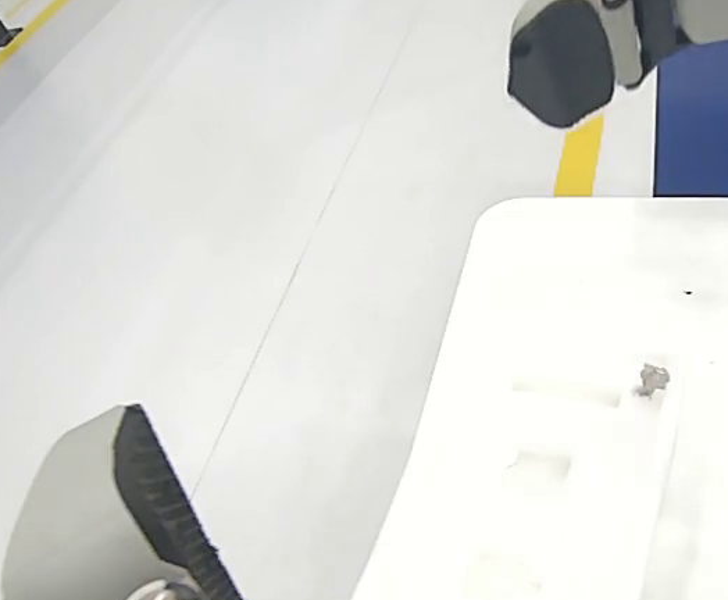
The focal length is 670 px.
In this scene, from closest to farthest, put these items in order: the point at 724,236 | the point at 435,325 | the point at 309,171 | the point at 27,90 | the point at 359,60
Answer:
the point at 724,236 < the point at 435,325 < the point at 309,171 < the point at 359,60 < the point at 27,90

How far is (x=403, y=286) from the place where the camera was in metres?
1.624

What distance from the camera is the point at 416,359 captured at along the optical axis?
4.777ft

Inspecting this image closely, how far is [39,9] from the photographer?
355.8 cm

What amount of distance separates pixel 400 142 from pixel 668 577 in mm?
1734

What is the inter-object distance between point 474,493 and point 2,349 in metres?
1.719

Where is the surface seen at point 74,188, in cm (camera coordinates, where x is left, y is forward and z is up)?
(86.4, 235.8, 32.4)

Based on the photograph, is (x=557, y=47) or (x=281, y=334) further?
(x=281, y=334)

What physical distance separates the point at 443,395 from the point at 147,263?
154.5 centimetres

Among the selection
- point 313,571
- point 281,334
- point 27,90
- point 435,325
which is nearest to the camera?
point 313,571

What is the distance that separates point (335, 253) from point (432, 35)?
1042 millimetres

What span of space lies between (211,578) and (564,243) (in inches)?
25.93

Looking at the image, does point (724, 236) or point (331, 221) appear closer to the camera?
point (724, 236)

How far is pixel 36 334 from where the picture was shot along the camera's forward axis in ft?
6.248

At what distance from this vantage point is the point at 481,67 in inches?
86.67

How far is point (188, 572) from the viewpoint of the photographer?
96 mm

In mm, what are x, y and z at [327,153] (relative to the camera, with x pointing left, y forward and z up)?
(95, 2099, 413)

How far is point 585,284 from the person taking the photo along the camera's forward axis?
0.661m

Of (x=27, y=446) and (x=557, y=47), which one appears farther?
(x=27, y=446)

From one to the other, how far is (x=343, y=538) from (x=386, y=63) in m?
1.669

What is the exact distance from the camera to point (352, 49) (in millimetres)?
2492

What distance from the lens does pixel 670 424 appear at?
48.2 centimetres

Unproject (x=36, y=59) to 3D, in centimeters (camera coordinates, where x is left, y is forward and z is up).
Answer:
(127.5, 317.2, 93.7)
